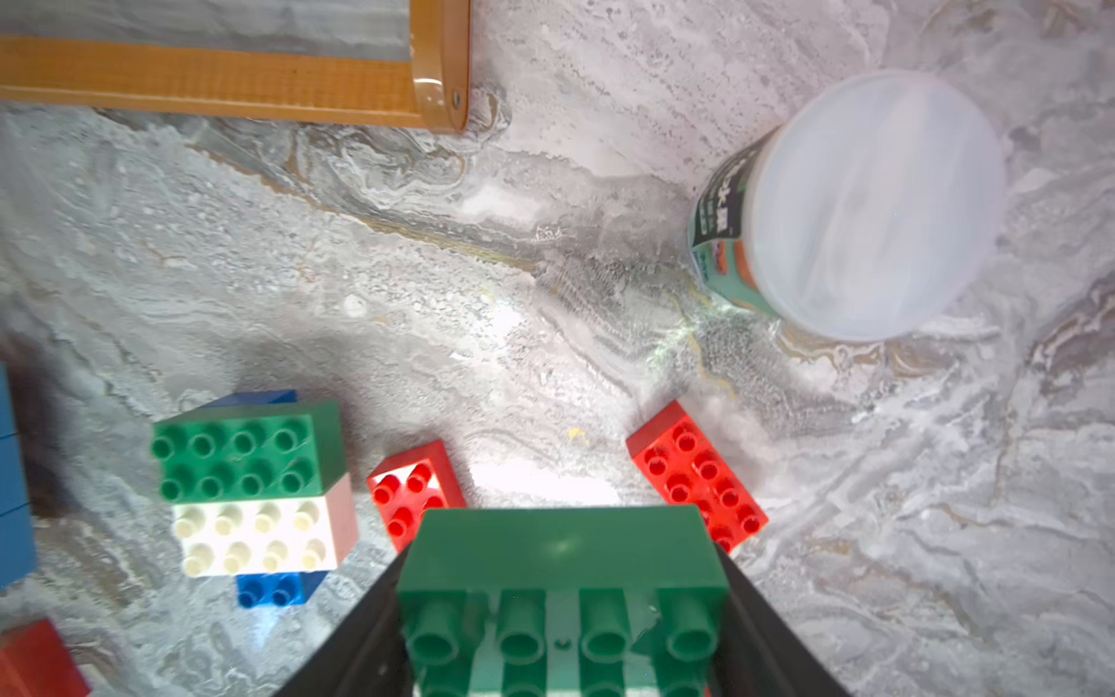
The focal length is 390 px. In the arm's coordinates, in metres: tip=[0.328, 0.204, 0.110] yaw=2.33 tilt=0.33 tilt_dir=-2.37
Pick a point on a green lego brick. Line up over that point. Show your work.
Green lego brick: at (567, 599)
Going straight down, the gripper lands at: (560, 564)
Error right in the picture ≈ 0.001 m
Error up in the picture ≈ 0.010 m (measured in the arm's xy plane; from this camera angle, the point appears below the landing spot)
Picture right, in the arm's axes = (cos(yaw), sin(yaw)) = (cos(2.33), sin(2.33)) = (-0.688, 0.725)
Picture up, in the arm's axes = (-sin(yaw), cos(yaw)) = (-0.725, -0.688)
Move = error right · picture right + error up · picture up = 0.001 · (-0.688, 0.725) + 0.010 · (-0.725, -0.688) = (-0.008, -0.006) m
Target = tip + move = (0.328, 0.204) + (-0.008, -0.006) = (0.320, 0.198) m
Distance to move = √((-0.008)² + (-0.006)²) = 0.010 m
Lined up already (within 0.02 m)? 0.010 < 0.02, so yes
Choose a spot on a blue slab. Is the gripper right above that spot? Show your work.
Blue slab: at (261, 589)
Going straight down, the gripper lands at: (560, 564)
Error right in the picture ≈ -0.135 m
Error up in the picture ≈ -0.065 m
Picture right, in the arm's axes = (cos(yaw), sin(yaw)) = (cos(2.33), sin(2.33)) = (-0.688, 0.725)
Picture up, in the arm's axes = (-sin(yaw), cos(yaw)) = (-0.725, -0.688)
Move = error right · picture right + error up · picture up = -0.135 · (-0.688, 0.725) + (-0.065) · (-0.725, -0.688) = (0.140, -0.053) m
Target = tip + move = (0.328, 0.204) + (0.140, -0.053) = (0.468, 0.151) m
Distance to move = √(0.140² + (-0.053)²) = 0.150 m
Lined up (within 0.02 m)? 0.150 ≥ 0.02, so no
